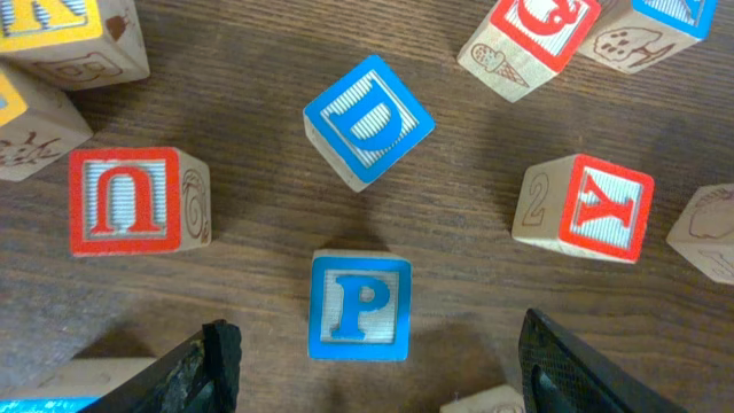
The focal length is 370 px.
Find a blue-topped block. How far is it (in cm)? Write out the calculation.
Location: (368, 121)
Edge pixels: (334, 85), (396, 159)
Apparent span = √((396 - 334)² + (159 - 85)²) = 97 px
Physical span ≈ 3.0 cm
Depth = focal length × physical span / apparent span = 370 × 3.0 / 97 = 11.4 cm
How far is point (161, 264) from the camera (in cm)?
13.4
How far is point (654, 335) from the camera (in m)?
0.156
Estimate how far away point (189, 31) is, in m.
0.140
